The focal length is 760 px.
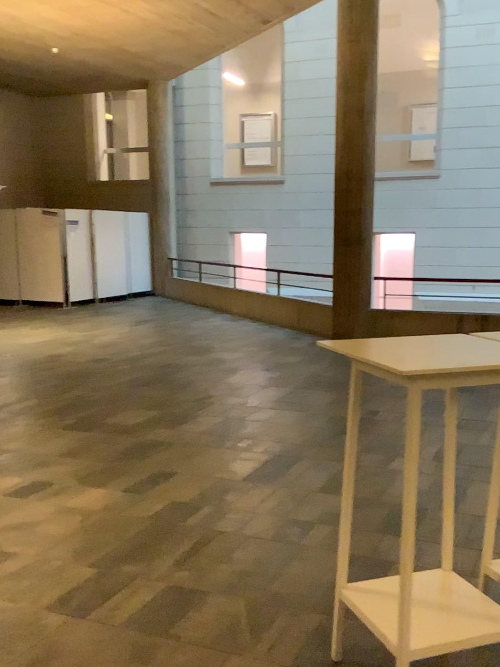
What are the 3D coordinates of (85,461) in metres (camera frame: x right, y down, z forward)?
(-1.07, 0.84, 4.99)

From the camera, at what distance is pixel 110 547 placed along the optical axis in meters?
3.73

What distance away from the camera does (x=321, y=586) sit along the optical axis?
332 centimetres

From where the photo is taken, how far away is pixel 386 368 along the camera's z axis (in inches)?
90.3

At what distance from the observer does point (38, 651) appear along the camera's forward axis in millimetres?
2816

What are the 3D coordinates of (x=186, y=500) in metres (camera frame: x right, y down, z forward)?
(-0.37, 0.96, 4.34)

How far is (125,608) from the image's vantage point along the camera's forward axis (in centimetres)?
313

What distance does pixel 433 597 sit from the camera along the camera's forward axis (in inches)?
101

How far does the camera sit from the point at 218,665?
8.88ft

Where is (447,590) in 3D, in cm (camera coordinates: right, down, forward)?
(70, 91, 263)

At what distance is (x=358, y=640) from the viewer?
9.02 feet

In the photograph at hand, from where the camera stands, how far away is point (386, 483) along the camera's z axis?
178 inches
